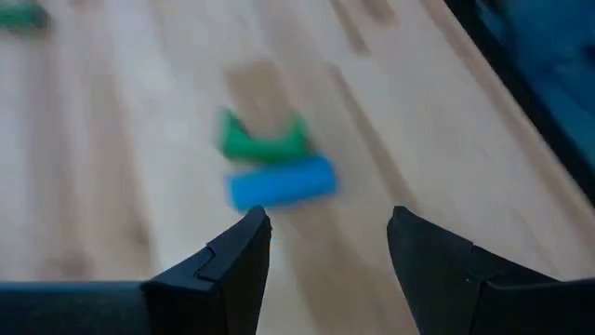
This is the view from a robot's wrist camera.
Whats the length of the blue block
Report lengths in millimeters. Roughly is fine.
76
How wide must the gripper open to fit around the blue block? Report lengths in millimeters. Roughly is fine.
29
what depth is the blue block at
Report lengths in millimeters. Roughly is fine.
217
